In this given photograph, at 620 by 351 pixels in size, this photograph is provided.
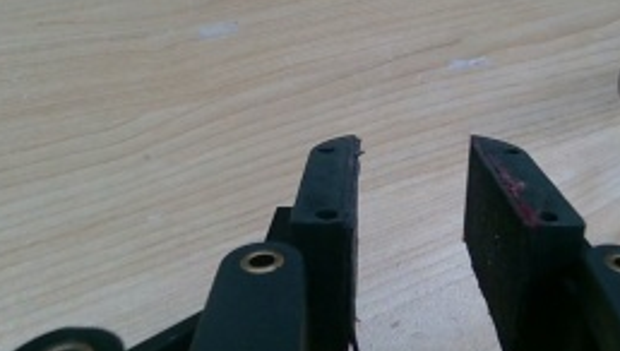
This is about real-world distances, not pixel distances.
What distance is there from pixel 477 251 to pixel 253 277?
47 millimetres

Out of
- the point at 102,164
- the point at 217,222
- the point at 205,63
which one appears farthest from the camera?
the point at 205,63

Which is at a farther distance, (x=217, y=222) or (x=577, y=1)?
(x=577, y=1)

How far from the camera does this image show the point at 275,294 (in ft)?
0.211

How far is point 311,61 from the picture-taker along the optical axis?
24.5cm

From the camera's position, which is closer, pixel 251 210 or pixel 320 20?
pixel 251 210

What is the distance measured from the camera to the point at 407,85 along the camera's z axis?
0.755 feet

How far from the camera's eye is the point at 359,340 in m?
0.147

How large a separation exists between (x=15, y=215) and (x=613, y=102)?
9.43 inches

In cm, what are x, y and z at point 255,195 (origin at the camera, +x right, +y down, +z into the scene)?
(-1.8, 0.7, 18.7)

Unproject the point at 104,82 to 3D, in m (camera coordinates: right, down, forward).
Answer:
(-0.089, -0.041, 0.235)

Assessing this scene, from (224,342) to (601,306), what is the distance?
45 millimetres

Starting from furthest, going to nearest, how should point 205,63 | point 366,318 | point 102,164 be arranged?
point 205,63, point 102,164, point 366,318

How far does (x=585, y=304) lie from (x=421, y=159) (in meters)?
0.132

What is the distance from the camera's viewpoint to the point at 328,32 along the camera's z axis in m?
0.263

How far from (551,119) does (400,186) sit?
0.079 meters

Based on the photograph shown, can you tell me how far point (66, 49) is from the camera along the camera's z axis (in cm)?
25.5

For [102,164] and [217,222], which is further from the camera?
[102,164]

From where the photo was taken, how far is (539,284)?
2.87 inches

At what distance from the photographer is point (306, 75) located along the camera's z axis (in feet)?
0.776

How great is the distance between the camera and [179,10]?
0.280 meters

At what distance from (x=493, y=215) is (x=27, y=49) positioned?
9.62 inches

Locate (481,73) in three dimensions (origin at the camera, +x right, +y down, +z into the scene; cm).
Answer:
(8.1, -4.8, 23.6)
